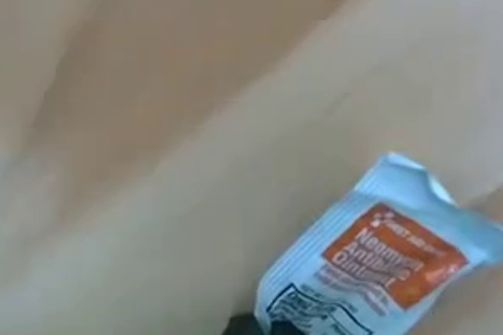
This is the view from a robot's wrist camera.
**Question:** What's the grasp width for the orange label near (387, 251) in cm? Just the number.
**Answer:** 1.4

